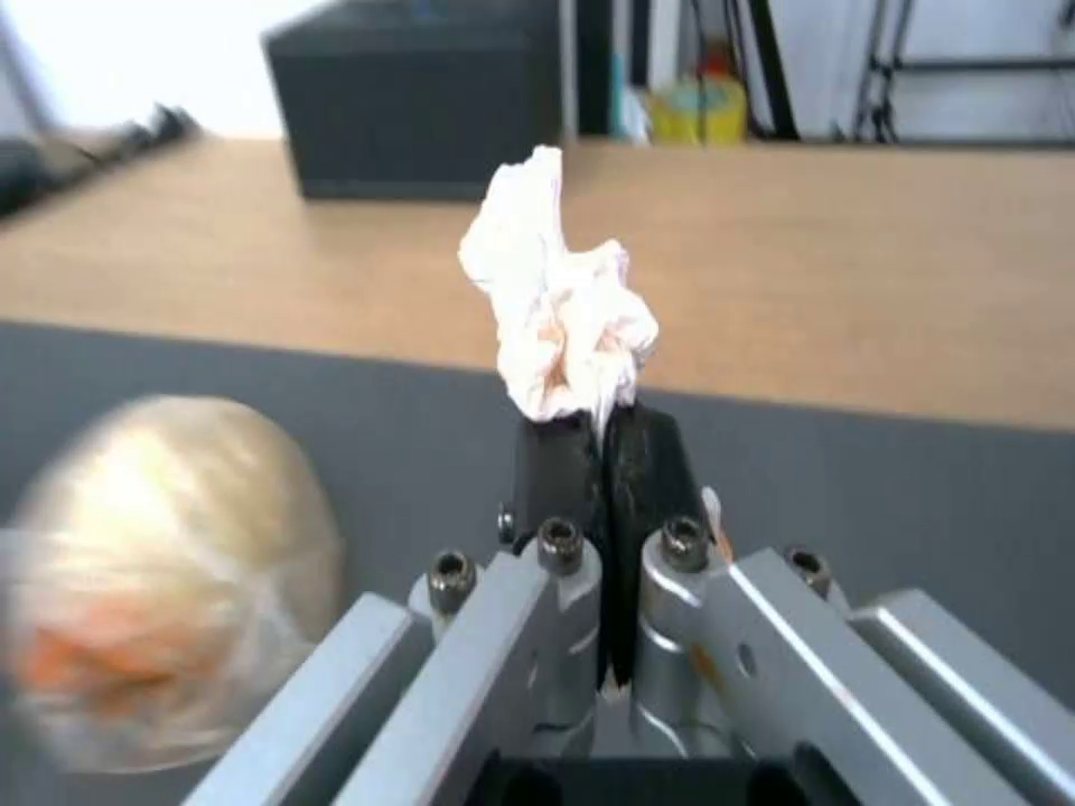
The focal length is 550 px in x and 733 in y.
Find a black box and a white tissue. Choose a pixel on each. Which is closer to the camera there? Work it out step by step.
Black box: pixel (409, 96), depth ≈ 38.1 cm
White tissue: pixel (577, 334), depth ≈ 12.7 cm
Depths: 12.7 < 38.1
Closer: white tissue
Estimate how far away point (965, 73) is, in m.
2.129
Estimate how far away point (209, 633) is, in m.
0.166
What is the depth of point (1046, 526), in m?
0.209
